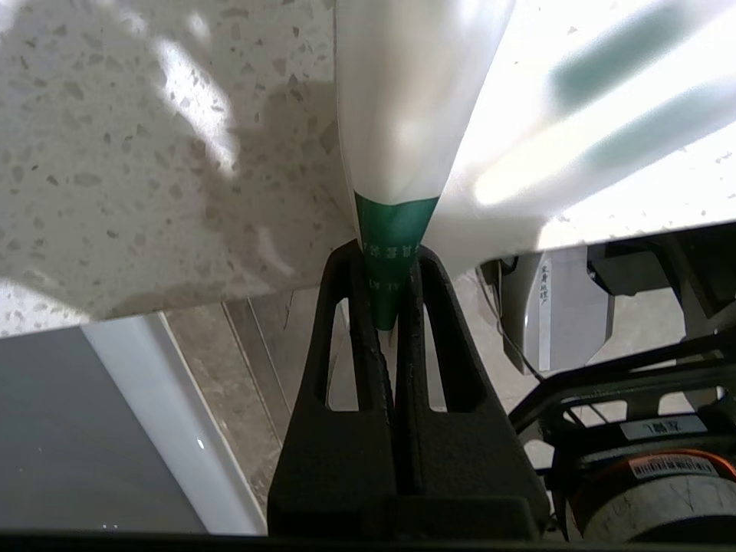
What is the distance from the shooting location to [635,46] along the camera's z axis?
0.374 feet

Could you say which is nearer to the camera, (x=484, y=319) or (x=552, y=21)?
(x=552, y=21)

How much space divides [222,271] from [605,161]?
0.345ft

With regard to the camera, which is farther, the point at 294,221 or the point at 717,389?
the point at 717,389

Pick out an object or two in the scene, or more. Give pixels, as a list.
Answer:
- wrapped stick [415, 99]

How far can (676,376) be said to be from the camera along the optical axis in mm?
263

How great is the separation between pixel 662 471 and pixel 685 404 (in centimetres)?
4.0

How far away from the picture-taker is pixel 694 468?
255mm

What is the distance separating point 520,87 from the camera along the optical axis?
0.118 metres

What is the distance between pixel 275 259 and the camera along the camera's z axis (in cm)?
14.2

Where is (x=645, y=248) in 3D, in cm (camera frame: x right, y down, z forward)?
(43.5, -4.2, 81.6)

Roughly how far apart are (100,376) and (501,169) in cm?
49.9

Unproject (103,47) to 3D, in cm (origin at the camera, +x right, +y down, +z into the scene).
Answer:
(-6.0, -5.2, 11.2)

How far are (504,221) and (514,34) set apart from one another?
0.148ft

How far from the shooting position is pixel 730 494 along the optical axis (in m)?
0.246

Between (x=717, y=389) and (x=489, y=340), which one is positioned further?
(x=489, y=340)

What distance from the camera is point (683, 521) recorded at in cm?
23.3

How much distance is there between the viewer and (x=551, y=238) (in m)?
0.139
